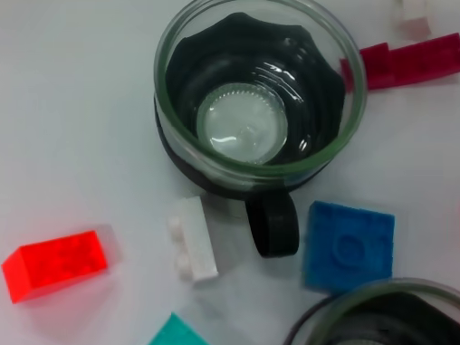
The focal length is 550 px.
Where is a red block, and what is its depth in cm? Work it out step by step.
Pixel: (45, 267)
Edges: (6, 278), (102, 249)
Span in the image = sqrt((102 - 6)^2 + (278 - 249)^2) = 100 px
True span: about 3.5 cm
Depth = focal length * true span / span in the image = 550 * 3.5 / 100 = 19.2 cm
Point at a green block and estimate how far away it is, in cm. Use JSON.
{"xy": [177, 340], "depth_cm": 19.7}
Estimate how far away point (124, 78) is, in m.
0.238
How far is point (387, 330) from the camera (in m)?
0.186
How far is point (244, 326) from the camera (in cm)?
20.6
